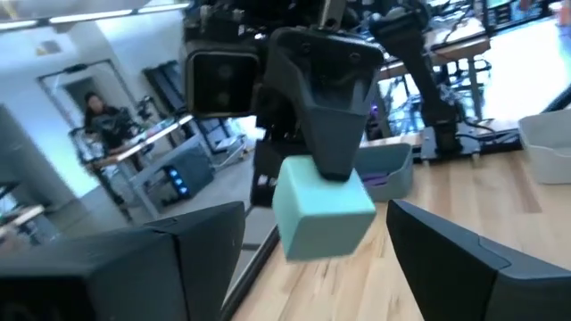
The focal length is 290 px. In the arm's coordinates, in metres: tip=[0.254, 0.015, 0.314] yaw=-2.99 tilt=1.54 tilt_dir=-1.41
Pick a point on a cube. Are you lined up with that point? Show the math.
Cube: at (322, 209)
Going straight down, the gripper lands at: (315, 213)
Error right in the picture ≈ 0.003 m
Error up in the picture ≈ 0.002 m
Picture right, in the arm's axes = (cos(yaw), sin(yaw)) = (cos(-2.99), sin(-2.99)) = (-0.989, -0.151)
Picture up, in the arm's axes = (-sin(yaw), cos(yaw)) = (0.151, -0.989)
Move = error right × picture right + error up × picture up = 0.003 × (-0.989, -0.151) + 0.002 × (0.151, -0.989) = (-0.003, -0.002) m
New position = tip + move = (0.254, 0.015) + (-0.003, -0.002) = (0.251, 0.013) m
Distance to move = √((-0.003)² + (-0.002)²) = 0.004 m
Lined up (within 0.02 m)? 0.004 < 0.02, so yes
